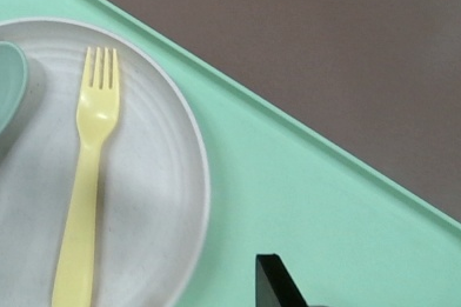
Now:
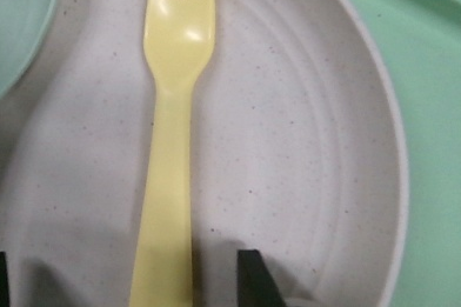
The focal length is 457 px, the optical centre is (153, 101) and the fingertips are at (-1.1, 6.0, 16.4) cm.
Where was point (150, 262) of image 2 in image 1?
[71, 247]
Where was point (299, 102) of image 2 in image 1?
[165, 156]
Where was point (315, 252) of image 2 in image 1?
[166, 244]
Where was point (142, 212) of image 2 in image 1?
[68, 217]
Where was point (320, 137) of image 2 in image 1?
[175, 177]
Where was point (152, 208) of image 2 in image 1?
[74, 215]
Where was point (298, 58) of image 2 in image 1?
[166, 129]
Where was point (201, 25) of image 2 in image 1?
[109, 108]
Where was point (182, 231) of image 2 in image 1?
[91, 229]
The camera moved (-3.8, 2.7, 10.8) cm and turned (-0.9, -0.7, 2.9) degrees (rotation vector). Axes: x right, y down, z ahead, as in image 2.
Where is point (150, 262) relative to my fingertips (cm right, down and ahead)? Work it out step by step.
In image 1: (71, 247)
Lens distortion: small
With the camera's turn undone = (71, 247) rotated by (0.9, 0.7, -2.9) degrees = (84, 243)
Disparity in x = 84 - 150 = -66 px
Pixels from centre = 84 - 153 = -69 px
Depth = (focal length × move right - pixels from centre × move ahead) / disparity = (457 × (-3.8) - (-69) × 10.8) / (-66) = (-1736.6 - (-745.2)) / (-66) = -991.4 / (-66) = 15.0 cm
Right of the camera = (x - centre x) × depth / focal length = (150 - 153) × 15.0 / 457 = -0.1 cm
Down from the camera = (y - centre y) × depth / focal length = (262 - 101) × 15.0 / 457 = 5.3 cm
From the fingertips = (right, down, depth) - fingertips = (-0.1, 5.3, 15.0) - (-1.1, 6.0, 16.4) = (1.0, -0.7, -1.4) cm
Would the fingertips close on that exact spot? yes
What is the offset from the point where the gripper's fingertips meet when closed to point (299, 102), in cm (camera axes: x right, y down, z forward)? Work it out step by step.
In image 1: (165, 156)
Lens distortion: small
With the camera's turn undone = (165, 156) rotated by (0.9, 0.7, -2.9) degrees = (173, 148)
Disparity in x = 173 - 299 = -126 px
Pixels from centre = 173 - 153 = 20 px
Depth = (focal length × move right - pixels from centre × move ahead) / disparity = (457 × (-3.8) - 20 × 10.8) / (-126) = (-1736.6 - 216) / (-126) = -1952.6 / (-126) = 15.5 cm
Right of the camera = (x - centre x) × depth / focal length = (299 - 153) × 15.5 / 457 = 5.0 cm
Down from the camera = (y - centre y) × depth / focal length = (102 - 101) × 15.5 / 457 = 0.0 cm
From the fingertips = (right, down, depth) - fingertips = (5.0, 0.0, 15.5) - (-1.1, 6.0, 16.4) = (6.1, -6.0, -0.9) cm
Would the fingertips close on that exact spot? no
